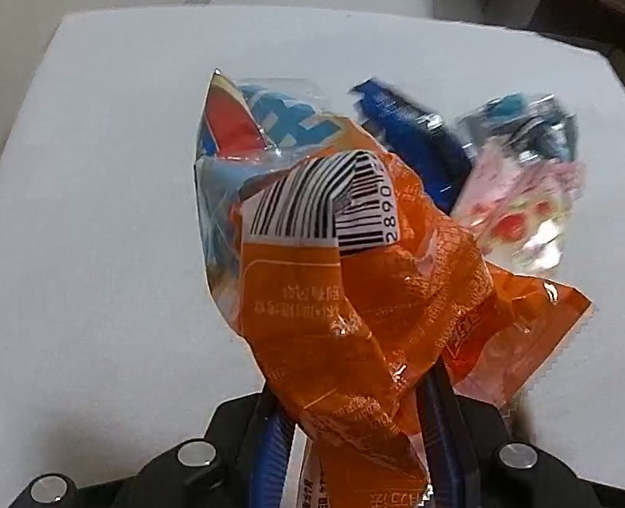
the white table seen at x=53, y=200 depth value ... 27 centimeters.
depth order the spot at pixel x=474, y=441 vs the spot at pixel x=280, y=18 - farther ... The spot at pixel x=280, y=18.
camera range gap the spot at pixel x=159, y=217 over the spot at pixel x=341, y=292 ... 19 centimeters.
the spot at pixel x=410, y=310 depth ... 10 centimeters.
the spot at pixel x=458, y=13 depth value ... 124 centimeters.
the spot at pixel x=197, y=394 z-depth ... 23 centimeters.
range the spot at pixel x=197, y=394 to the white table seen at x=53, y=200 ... 15 centimeters.
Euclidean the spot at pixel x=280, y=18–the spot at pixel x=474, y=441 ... 39 centimeters.
